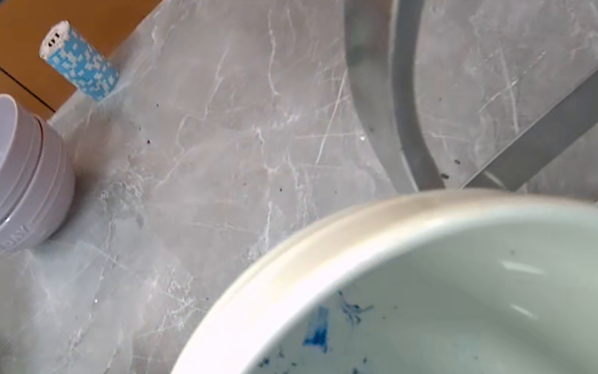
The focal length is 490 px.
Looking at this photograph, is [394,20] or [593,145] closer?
[394,20]

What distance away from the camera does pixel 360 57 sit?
150 millimetres

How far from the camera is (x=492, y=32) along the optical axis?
1.023 ft

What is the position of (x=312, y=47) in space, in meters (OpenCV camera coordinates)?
(0.006, -0.092, 0.362)

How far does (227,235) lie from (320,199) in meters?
0.063

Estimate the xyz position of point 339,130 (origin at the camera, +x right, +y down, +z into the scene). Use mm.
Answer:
(20, -33, 322)

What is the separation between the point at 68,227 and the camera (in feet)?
1.272

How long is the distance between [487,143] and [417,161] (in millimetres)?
124

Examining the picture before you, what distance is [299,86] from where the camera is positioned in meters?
0.352

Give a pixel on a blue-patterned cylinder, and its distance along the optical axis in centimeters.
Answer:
(79, 57), 41.2 centimeters

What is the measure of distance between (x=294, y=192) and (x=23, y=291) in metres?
0.250

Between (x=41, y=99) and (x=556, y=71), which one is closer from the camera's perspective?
(x=556, y=71)

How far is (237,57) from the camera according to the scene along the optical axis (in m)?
0.393

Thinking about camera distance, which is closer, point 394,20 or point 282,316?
point 282,316

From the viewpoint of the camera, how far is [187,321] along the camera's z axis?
0.301 metres

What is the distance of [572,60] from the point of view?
287mm

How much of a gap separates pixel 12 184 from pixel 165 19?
8.80 inches

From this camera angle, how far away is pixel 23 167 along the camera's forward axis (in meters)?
0.321
